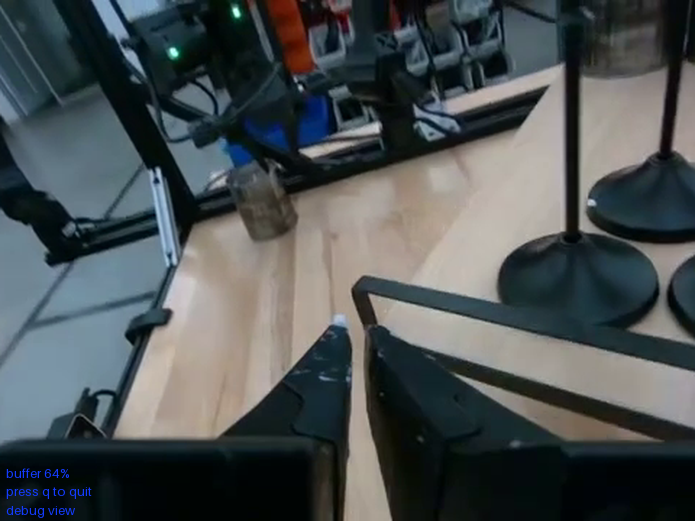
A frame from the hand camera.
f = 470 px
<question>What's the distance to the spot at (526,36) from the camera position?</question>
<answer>279.8 centimetres</answer>
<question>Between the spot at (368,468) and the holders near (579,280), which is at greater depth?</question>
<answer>the spot at (368,468)</answer>
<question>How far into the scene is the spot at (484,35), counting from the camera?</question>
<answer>216.9 centimetres</answer>
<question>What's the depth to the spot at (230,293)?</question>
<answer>57.8 centimetres</answer>
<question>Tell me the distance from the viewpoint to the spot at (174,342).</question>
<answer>53.2 centimetres</answer>
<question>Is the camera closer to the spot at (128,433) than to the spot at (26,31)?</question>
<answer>yes</answer>
